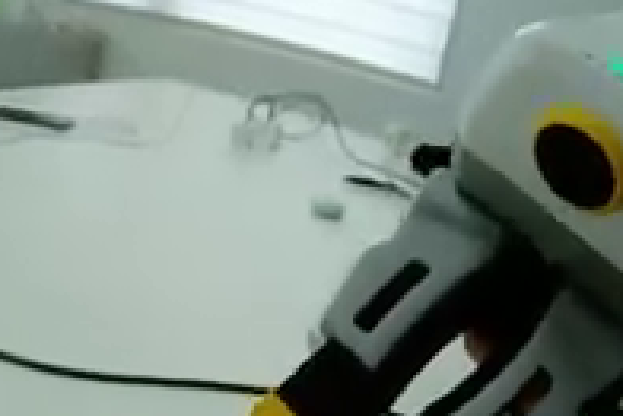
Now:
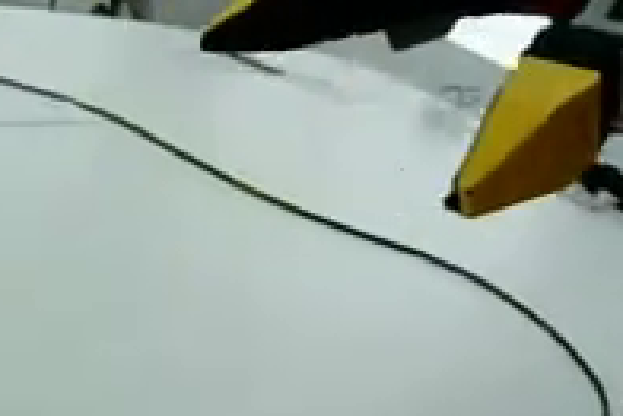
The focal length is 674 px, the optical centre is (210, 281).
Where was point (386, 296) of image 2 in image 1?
out of view
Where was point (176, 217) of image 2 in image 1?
out of view
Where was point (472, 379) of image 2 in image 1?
out of view
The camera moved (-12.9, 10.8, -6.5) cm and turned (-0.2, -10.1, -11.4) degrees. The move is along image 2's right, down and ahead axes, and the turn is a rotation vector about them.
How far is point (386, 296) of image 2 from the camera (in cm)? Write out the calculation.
Match in image 1: out of view, so can't triangulate
Depth by eye ≈ 52.8 cm
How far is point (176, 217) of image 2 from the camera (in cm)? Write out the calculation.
Match in image 1: out of view, so can't triangulate
Depth by eye ≈ 53.4 cm
